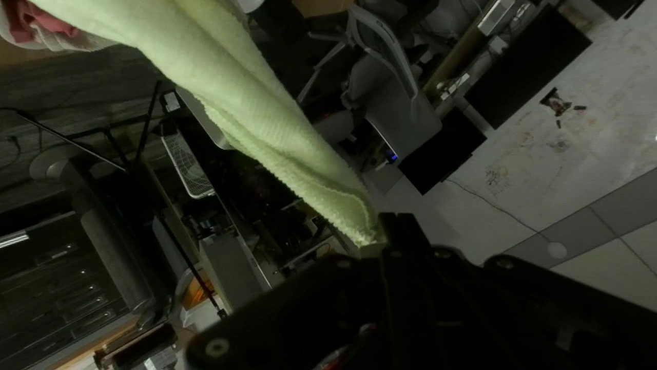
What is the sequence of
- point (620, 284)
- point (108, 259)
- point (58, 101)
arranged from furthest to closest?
point (620, 284) > point (108, 259) > point (58, 101)

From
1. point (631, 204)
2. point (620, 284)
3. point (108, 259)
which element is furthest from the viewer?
point (620, 284)

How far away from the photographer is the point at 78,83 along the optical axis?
6.083ft

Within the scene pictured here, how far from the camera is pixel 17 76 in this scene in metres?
1.637

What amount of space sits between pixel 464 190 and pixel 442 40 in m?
1.198

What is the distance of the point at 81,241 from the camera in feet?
7.657

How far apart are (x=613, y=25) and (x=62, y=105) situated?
293.0 cm

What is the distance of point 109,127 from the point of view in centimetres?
220.1

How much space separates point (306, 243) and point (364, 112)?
1.091 m

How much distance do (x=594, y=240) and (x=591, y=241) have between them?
23mm

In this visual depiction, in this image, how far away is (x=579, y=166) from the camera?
2439 millimetres

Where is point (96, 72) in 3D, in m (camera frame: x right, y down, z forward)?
(-1.162, -0.569, 1.870)

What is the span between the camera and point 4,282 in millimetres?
2089

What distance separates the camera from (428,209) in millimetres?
3392

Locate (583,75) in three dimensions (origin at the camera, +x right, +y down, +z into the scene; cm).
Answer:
(149.2, -65.9, 222.6)

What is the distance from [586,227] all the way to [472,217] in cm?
78.6

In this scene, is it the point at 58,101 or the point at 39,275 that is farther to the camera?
the point at 39,275

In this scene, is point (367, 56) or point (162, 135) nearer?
point (367, 56)

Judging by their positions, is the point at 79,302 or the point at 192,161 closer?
the point at 79,302

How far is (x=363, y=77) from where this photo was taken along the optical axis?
2.479m

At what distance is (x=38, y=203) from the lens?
7.701ft

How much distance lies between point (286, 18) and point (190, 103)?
4.433ft

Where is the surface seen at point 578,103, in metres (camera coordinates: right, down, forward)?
(1.511, -0.512, 2.301)
